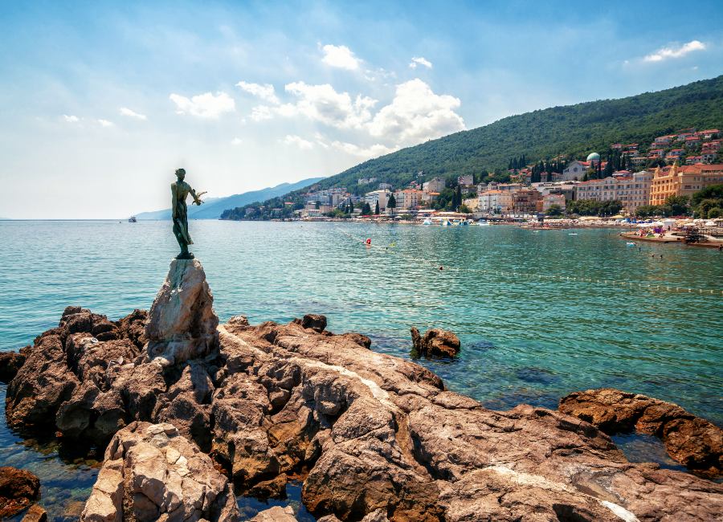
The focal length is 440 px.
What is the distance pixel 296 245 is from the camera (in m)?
74.8

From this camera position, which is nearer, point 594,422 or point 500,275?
point 594,422

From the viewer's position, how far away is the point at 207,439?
10.2m

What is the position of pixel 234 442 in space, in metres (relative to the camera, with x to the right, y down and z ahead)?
(-2.70, 3.87, 9.37)

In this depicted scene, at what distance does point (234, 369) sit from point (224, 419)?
2.64 m

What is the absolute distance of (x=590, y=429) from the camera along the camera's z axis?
31.1ft

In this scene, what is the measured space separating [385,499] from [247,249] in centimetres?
6268

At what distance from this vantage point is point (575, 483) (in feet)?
25.2

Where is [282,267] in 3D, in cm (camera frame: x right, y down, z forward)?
(-792, 60, 4384)

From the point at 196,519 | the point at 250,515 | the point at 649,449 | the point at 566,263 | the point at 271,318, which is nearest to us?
the point at 196,519

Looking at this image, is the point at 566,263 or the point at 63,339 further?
the point at 566,263

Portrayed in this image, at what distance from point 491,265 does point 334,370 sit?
3548 cm

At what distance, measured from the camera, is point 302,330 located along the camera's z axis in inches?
635

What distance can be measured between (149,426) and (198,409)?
1.84 metres

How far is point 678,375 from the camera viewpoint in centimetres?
1462

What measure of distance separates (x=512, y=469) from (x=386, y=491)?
2.29 metres

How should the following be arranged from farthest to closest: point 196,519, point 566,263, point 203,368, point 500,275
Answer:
1. point 566,263
2. point 500,275
3. point 203,368
4. point 196,519

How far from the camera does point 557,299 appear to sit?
27.0 meters

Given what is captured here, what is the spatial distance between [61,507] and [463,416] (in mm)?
7987

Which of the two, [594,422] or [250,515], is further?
[594,422]

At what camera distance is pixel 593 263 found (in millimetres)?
43969

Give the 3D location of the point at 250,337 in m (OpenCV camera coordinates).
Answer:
(-3.79, 2.61, 14.92)

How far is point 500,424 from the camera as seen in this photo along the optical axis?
9.22 meters
